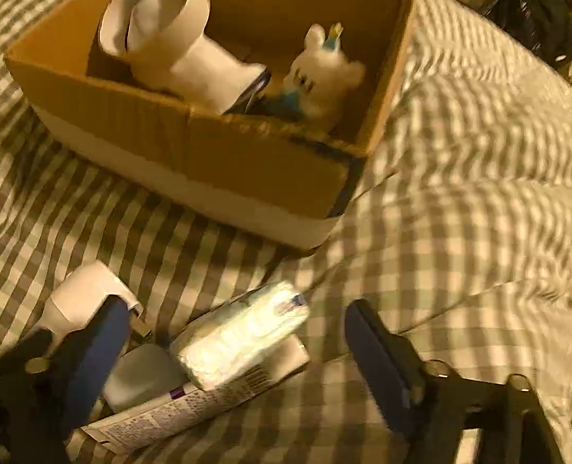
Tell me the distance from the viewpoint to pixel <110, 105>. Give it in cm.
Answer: I'd say 11.5 centimetres.
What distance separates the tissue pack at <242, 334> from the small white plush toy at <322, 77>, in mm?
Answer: Somewhere around 162 millimetres.
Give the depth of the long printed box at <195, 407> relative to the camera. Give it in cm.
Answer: Roughly 12.9 centimetres.
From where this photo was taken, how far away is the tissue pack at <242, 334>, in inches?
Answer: 4.4 inches or so.
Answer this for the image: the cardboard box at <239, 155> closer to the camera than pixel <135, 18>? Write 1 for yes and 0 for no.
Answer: 1
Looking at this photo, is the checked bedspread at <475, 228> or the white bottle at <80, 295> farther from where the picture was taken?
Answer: the checked bedspread
